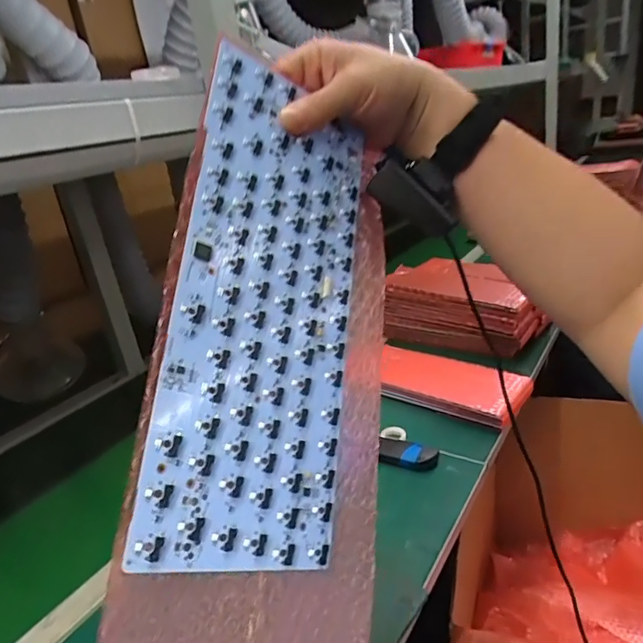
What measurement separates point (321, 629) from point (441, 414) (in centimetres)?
53.9

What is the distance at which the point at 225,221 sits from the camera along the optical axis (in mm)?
293

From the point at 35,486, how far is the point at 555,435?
1.095 m

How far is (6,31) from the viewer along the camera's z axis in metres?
0.784

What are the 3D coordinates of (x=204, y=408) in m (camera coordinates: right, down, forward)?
(-0.062, 0.046, 0.265)

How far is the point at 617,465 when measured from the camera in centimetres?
106.2

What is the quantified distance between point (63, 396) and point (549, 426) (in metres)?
1.056

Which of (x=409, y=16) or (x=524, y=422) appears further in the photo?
(x=409, y=16)

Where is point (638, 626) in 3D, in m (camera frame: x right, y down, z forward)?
(0.556, 0.534, 0.871)

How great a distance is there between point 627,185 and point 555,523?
174.5 cm

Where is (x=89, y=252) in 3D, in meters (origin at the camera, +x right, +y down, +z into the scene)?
(-0.459, -0.136, 0.983)

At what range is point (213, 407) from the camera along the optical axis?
0.878ft

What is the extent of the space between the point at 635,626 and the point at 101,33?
180.3 cm

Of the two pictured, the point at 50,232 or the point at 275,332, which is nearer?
the point at 275,332

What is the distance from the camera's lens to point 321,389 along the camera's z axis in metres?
0.313

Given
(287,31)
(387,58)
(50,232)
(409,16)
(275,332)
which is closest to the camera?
(275,332)

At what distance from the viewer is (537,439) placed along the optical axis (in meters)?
1.075

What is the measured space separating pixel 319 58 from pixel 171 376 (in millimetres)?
244

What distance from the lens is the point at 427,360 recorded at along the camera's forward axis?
2.901ft

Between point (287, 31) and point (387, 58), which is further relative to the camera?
point (287, 31)

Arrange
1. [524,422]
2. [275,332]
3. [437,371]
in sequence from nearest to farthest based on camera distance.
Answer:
[275,332] → [437,371] → [524,422]

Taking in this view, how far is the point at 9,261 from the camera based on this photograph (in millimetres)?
905

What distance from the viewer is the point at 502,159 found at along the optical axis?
0.385m
